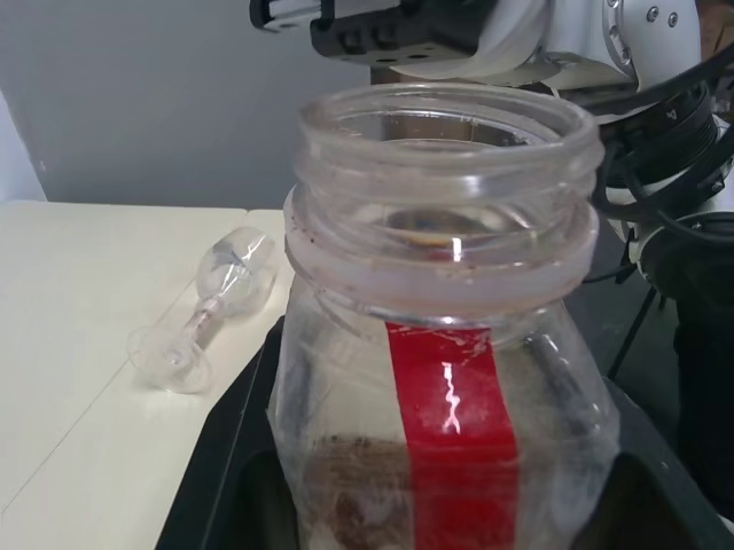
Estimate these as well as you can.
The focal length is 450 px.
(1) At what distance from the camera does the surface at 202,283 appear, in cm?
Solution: 41.3 cm
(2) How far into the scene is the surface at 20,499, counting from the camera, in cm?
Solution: 27.6 cm
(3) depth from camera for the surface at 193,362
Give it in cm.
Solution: 35.6 cm
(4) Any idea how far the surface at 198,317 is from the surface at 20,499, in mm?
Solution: 166 mm
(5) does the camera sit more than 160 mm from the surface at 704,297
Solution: yes
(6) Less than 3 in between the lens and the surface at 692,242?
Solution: no
